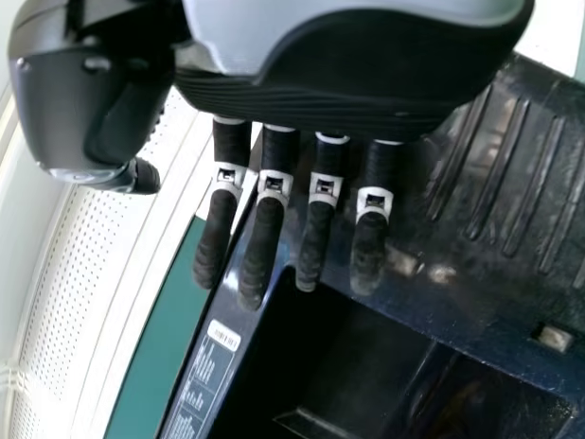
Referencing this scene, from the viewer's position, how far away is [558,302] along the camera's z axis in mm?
113

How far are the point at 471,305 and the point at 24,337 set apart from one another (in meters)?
1.16

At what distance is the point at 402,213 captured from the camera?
0.14 metres

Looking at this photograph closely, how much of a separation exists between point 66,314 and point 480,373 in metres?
0.88

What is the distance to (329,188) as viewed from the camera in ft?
0.49

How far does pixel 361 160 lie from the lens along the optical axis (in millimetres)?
153

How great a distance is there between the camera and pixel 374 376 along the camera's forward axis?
44.3 cm

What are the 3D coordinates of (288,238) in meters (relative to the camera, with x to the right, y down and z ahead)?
(-0.002, 0.010, 0.170)

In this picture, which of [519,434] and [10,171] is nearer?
[519,434]

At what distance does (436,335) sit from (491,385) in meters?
0.17

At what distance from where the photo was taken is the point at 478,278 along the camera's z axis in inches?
5.09

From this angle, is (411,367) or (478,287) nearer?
(478,287)

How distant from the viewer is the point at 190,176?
2.059 feet

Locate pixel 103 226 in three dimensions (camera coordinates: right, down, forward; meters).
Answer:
(-0.422, 0.020, 0.709)

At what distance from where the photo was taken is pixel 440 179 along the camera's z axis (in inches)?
5.36

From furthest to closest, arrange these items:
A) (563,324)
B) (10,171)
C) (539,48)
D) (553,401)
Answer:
(10,171) → (539,48) → (553,401) → (563,324)

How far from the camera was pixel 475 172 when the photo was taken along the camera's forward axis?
130 millimetres

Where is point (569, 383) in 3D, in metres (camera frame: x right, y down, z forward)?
(0.138, 0.086, 0.127)

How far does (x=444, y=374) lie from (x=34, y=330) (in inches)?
40.46

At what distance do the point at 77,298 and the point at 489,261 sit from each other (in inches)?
34.35

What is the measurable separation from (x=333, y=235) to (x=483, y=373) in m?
0.26

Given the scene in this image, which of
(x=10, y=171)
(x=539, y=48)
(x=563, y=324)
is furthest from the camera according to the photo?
(x=10, y=171)
